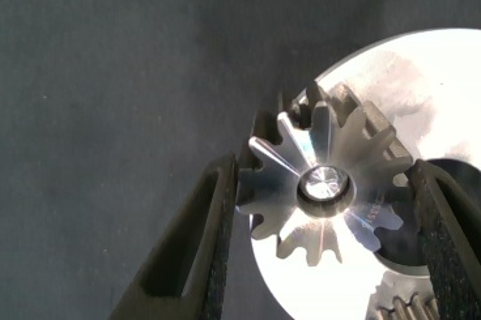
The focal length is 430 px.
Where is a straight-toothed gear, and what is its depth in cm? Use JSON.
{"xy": [320, 188], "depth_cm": 12.4}
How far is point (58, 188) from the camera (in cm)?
15.5
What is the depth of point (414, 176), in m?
0.121
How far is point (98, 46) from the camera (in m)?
0.136
